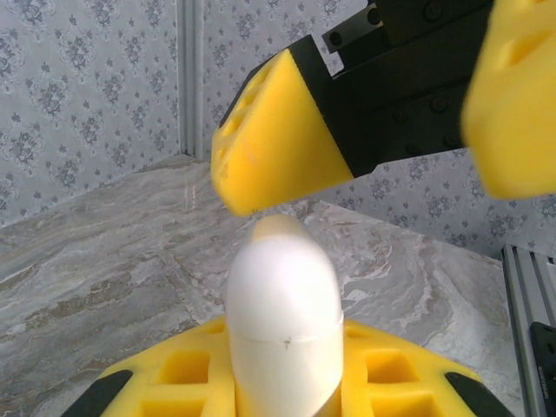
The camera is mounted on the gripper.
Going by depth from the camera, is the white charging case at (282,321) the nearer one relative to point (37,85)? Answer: Yes.
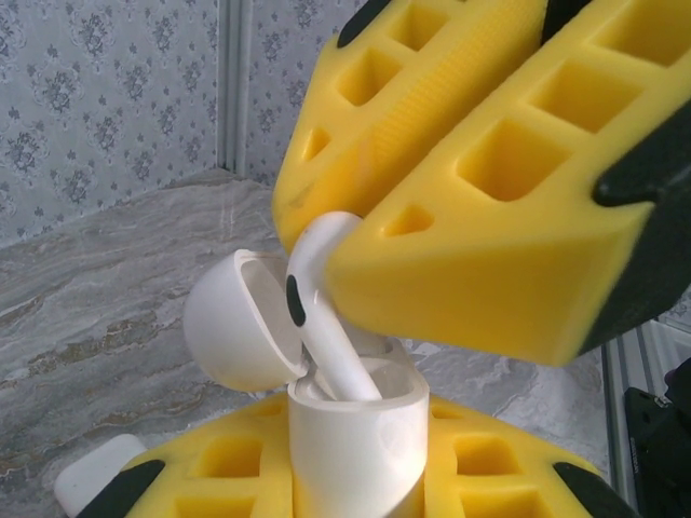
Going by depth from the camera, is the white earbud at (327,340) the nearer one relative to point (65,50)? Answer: Yes.
